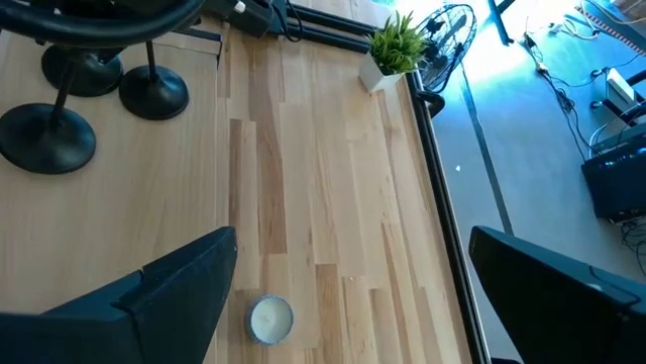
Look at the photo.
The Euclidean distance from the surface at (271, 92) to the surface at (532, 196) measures 223 centimeters.
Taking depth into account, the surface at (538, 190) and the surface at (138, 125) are 257 centimeters apart.
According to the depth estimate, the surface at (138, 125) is 34 centimeters from the camera.
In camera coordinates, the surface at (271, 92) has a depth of 61 centimeters.
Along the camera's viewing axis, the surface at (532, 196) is 223 centimeters out.
